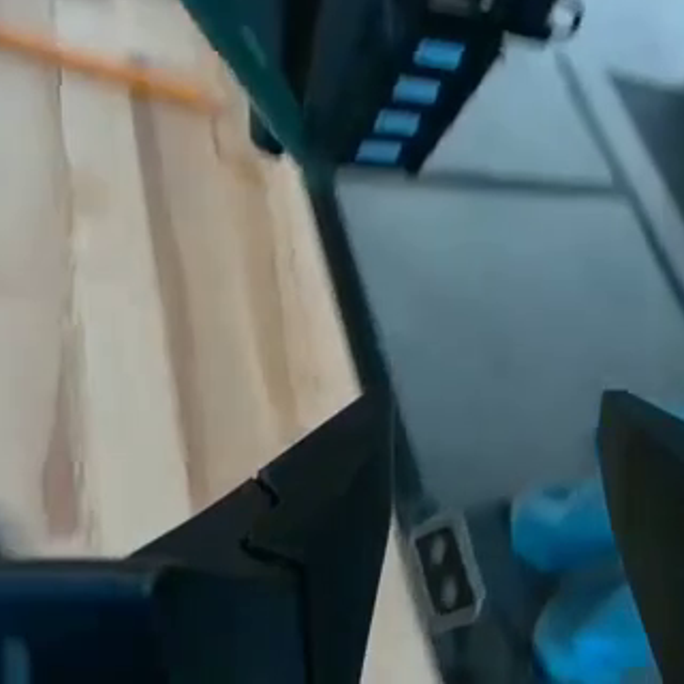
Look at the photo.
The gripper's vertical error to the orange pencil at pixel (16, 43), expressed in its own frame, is six centimetres up.
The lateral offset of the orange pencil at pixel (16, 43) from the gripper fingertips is twenty-five centimetres left.
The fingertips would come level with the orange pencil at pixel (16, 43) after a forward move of thirty-two centimetres.
